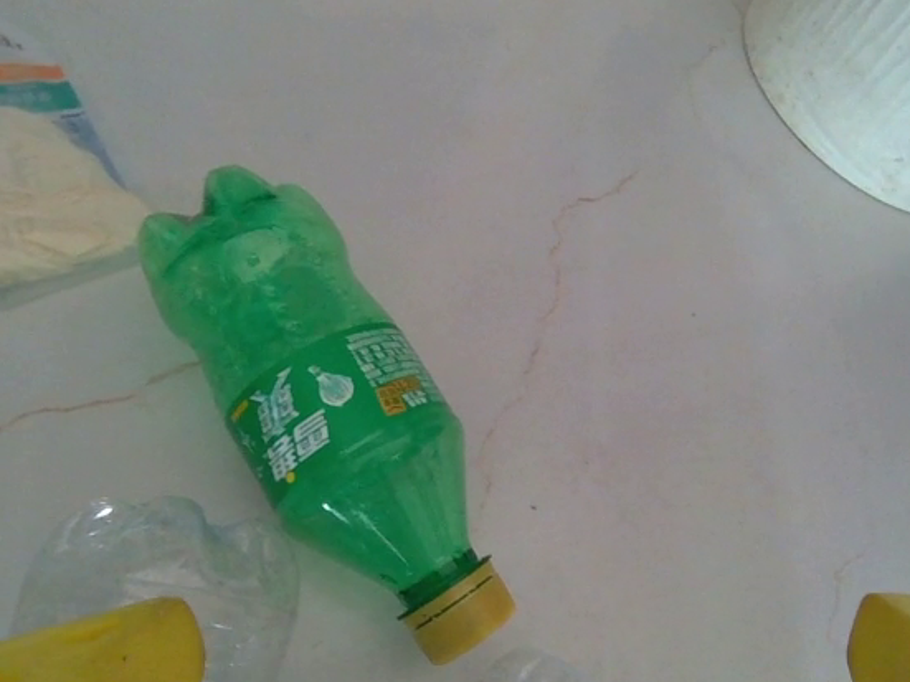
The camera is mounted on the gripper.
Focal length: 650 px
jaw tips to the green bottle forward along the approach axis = 3.2 inches
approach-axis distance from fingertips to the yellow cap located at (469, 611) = 2.6 inches
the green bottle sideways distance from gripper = Left: 1.8 inches
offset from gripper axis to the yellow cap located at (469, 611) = Left: 0.6 inches / down: 2.4 inches
